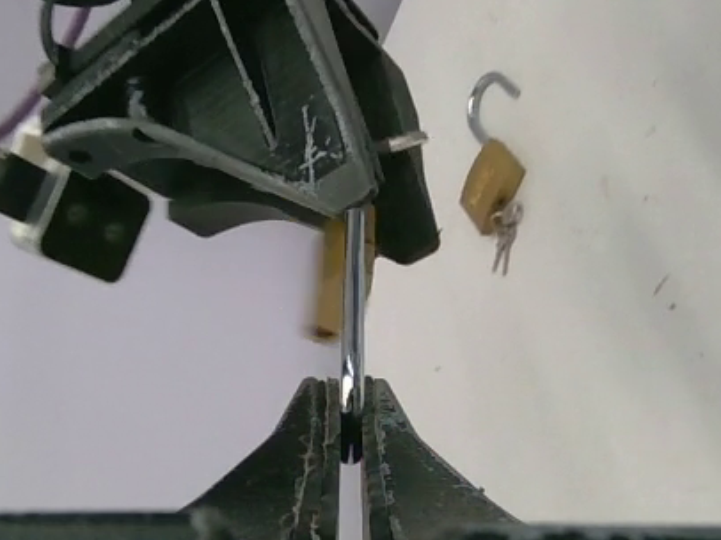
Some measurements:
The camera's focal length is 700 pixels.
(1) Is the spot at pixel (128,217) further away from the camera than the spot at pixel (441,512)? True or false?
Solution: true
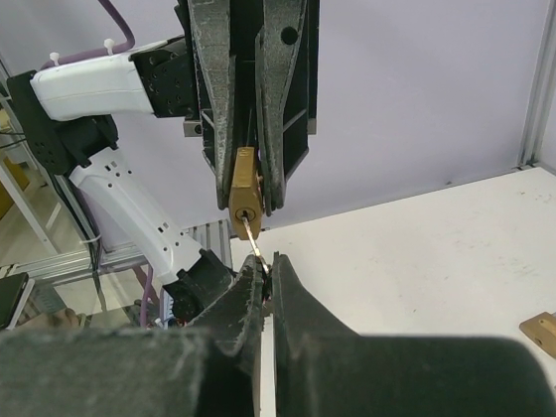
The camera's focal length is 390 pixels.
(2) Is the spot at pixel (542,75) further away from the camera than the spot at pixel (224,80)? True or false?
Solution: true
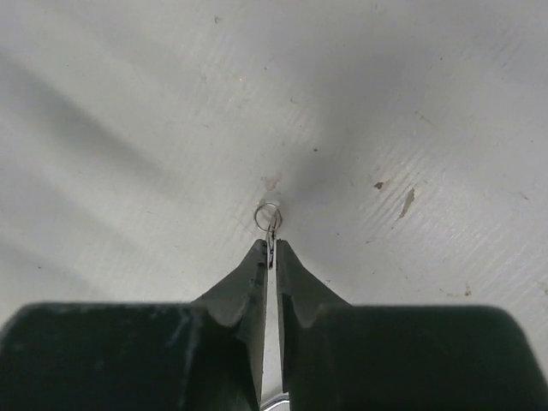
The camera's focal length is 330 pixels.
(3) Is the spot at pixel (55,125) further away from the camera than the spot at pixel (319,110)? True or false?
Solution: true
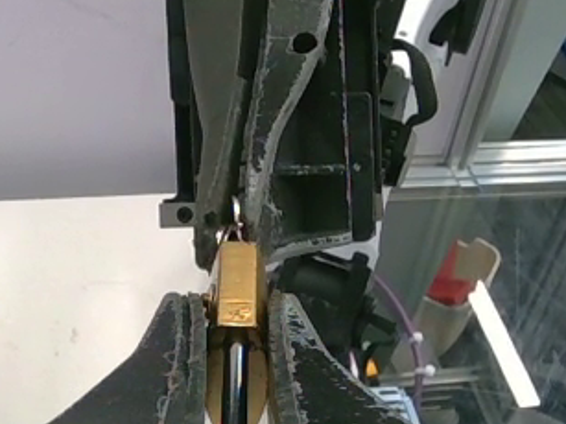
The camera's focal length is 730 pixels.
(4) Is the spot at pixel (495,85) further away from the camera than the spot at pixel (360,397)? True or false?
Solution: true
